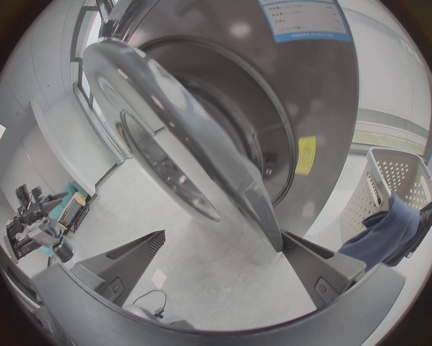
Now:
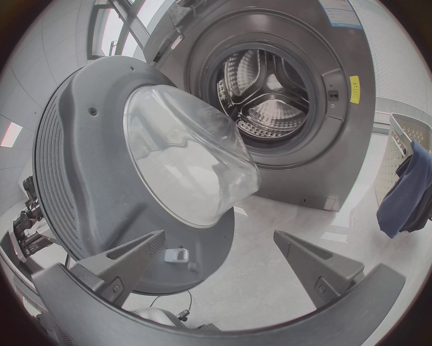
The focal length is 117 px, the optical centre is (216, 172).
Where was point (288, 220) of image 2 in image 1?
[240, 253]
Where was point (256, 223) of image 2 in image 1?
[210, 254]
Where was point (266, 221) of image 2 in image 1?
[219, 253]
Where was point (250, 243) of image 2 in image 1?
[203, 273]
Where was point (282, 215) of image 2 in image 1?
[235, 248]
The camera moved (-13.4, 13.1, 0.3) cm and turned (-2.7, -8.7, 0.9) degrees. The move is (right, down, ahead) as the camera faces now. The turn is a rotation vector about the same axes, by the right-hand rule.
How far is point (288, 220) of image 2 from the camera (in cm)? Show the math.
In image 1: (240, 253)
Lens distortion: too large to triangulate
Estimated depth: about 45.2 cm
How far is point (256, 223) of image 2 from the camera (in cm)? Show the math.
In image 1: (210, 254)
Lens distortion: too large to triangulate
Estimated depth: about 51.8 cm
